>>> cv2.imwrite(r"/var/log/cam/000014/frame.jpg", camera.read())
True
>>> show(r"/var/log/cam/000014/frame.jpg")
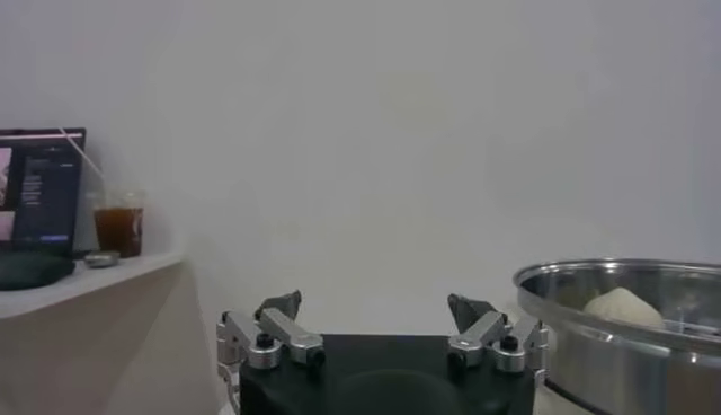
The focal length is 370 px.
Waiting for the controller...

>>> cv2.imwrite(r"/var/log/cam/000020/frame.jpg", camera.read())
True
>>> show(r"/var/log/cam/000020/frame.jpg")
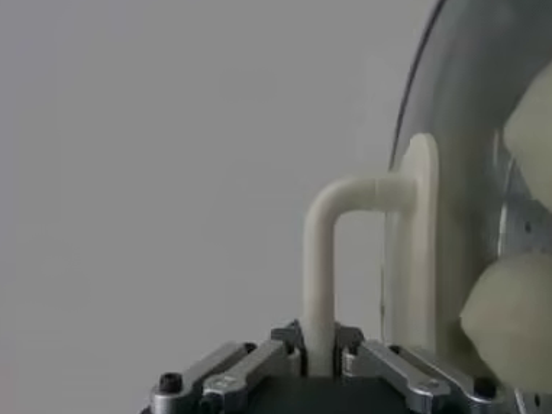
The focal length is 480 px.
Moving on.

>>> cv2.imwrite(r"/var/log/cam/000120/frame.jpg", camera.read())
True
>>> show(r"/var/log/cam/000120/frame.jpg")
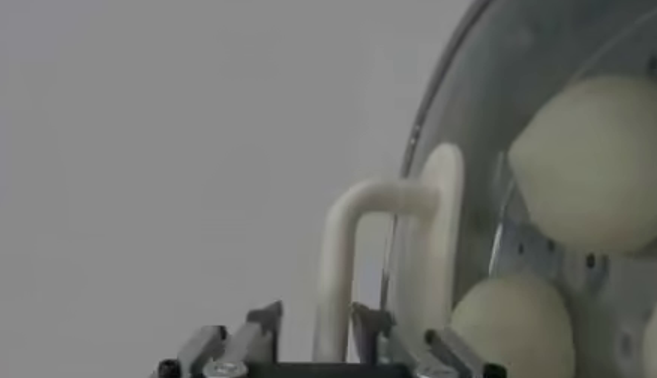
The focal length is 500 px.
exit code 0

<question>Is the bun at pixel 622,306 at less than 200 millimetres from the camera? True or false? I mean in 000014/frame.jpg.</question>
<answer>false</answer>
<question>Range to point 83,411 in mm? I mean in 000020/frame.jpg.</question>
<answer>472</answer>
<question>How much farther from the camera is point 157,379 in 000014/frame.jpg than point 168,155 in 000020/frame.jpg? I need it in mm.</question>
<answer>244</answer>
